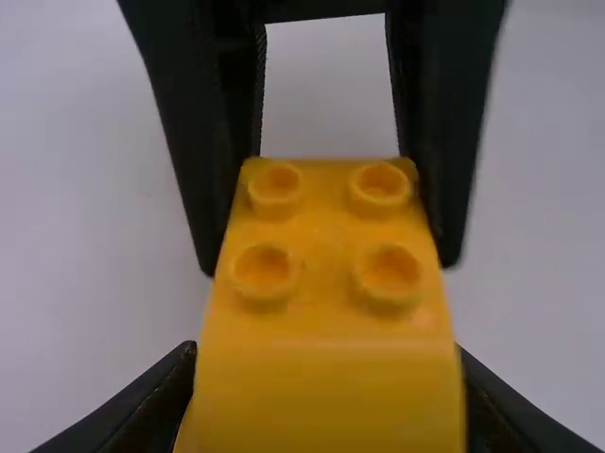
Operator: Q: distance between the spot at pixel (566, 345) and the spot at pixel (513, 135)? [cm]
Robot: 10.7 cm
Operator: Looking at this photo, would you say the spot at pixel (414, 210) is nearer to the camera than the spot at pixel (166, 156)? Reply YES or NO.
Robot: YES
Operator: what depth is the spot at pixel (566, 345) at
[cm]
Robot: 11.3 cm
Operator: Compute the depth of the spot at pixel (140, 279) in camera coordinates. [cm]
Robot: 12.8 cm
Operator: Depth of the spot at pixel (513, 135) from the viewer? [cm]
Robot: 17.9 cm
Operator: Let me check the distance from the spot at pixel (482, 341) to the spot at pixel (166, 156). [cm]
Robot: 14.9 cm
